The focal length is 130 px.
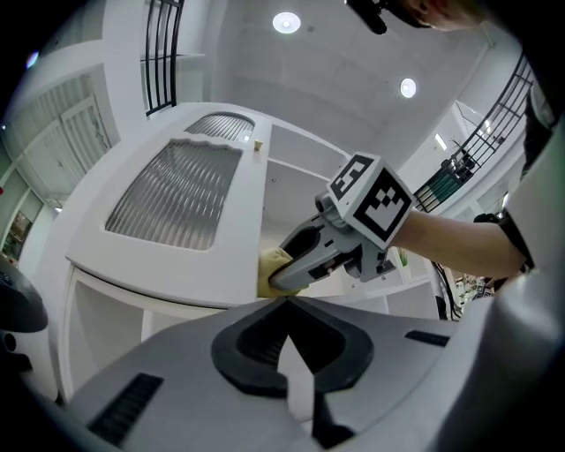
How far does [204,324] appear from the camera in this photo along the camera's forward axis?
58mm

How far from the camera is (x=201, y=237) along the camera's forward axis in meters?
0.15

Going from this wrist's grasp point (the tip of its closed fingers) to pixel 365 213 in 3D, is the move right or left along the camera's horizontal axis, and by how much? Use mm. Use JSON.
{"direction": "right", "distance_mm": 60}

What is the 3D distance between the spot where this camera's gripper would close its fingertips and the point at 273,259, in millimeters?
60

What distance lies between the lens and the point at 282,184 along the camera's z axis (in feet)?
1.23

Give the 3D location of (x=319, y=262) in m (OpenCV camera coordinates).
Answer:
(0.037, 0.038, 0.136)

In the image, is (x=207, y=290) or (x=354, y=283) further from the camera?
(x=354, y=283)

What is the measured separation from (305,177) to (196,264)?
330 millimetres

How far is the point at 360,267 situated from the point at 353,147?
4167mm

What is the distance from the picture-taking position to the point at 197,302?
4.47 inches

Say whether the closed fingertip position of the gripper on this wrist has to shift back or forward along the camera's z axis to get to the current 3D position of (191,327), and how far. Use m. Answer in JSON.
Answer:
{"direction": "back", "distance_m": 0.057}

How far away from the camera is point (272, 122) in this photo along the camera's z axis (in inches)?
18.93

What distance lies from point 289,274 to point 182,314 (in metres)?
0.13

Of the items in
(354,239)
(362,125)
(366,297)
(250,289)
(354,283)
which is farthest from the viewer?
(362,125)

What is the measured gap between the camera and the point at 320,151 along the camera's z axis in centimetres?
58.2

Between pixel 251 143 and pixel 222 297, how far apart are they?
0.34 metres

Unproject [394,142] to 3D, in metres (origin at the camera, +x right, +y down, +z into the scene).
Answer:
(3.086, -2.396, 2.738)

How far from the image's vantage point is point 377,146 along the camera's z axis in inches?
117.34

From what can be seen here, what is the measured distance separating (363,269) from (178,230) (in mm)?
228

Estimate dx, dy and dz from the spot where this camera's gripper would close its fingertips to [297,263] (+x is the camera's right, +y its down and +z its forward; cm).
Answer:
(0.8, -1.0, 4.4)

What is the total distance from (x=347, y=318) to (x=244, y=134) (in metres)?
0.44

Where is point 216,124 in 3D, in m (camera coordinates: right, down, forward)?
(-0.206, -0.311, 0.318)

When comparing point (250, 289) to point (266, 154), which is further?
point (266, 154)

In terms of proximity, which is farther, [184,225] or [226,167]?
[226,167]

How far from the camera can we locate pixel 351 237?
122 mm

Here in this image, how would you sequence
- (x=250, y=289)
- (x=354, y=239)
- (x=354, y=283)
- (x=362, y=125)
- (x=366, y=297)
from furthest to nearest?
(x=362, y=125), (x=354, y=283), (x=366, y=297), (x=250, y=289), (x=354, y=239)

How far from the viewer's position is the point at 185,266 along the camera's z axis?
0.13 meters
